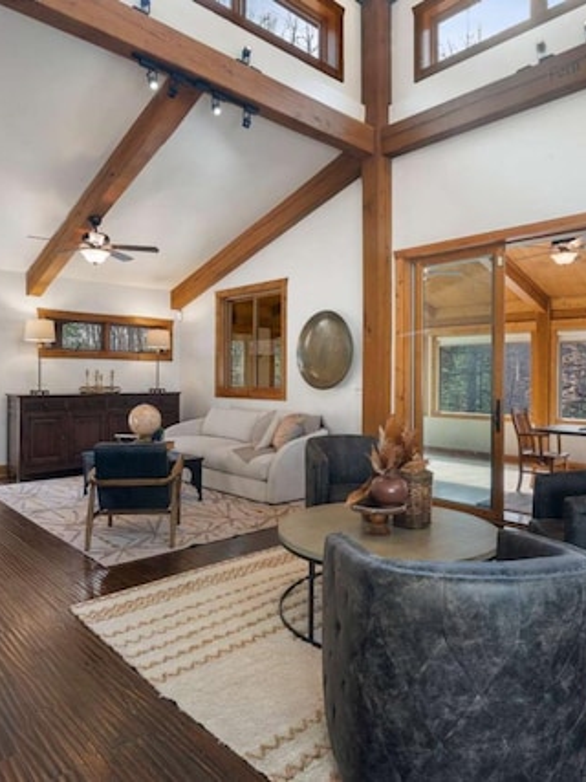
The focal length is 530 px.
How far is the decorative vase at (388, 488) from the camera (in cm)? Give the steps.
Opposite edges: (368, 490), (408, 490)
True span ~ 18.9 cm
Span in the image = 408 - 368 = 40 px
Depth = focal length * true span / span in the image = 530 * 18.9 / 40 = 250.4 cm
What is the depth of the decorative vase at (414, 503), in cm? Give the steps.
Opposite edges: (416, 470), (413, 529)
True span ~ 29.6 cm
Span in the image = sqrt((416 - 413)**2 + (529 - 470)**2) = 59 px
Depth = focal length * true span / span in the image = 530 * 29.6 / 59 = 265.9 cm
